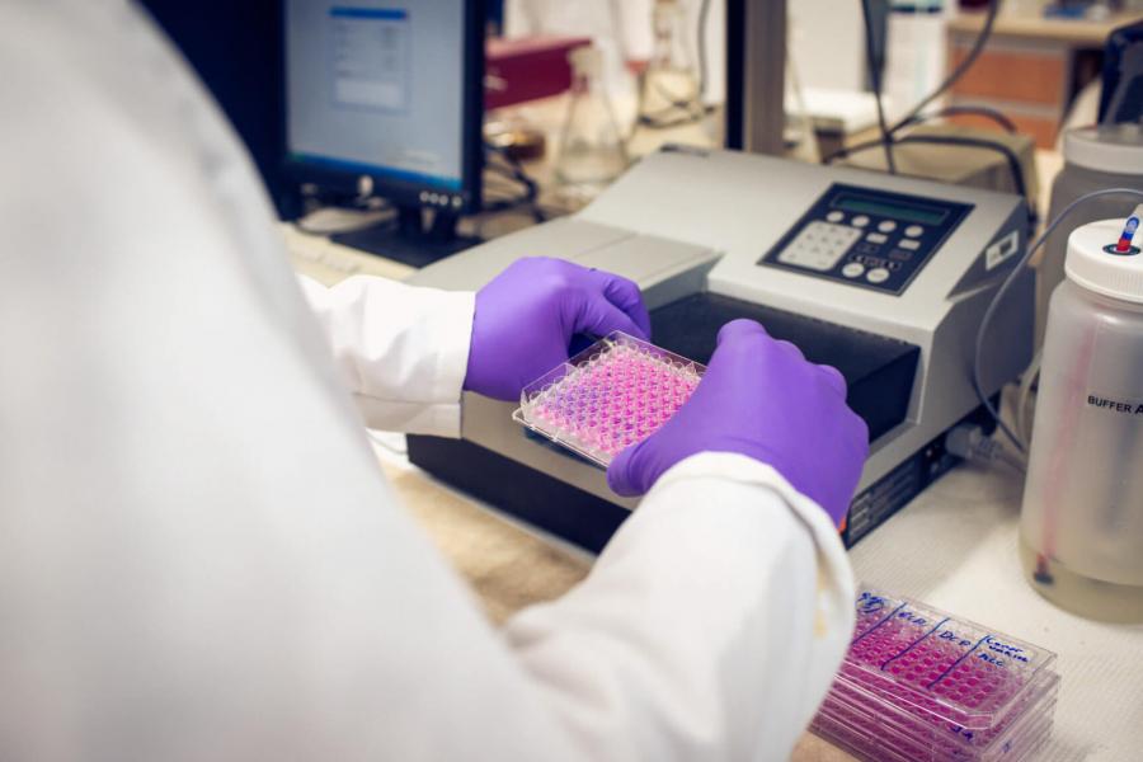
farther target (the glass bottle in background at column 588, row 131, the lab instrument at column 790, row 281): glass bottle in background
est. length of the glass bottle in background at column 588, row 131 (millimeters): 160
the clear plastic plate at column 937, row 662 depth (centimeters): 92
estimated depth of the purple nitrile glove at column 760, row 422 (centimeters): 85
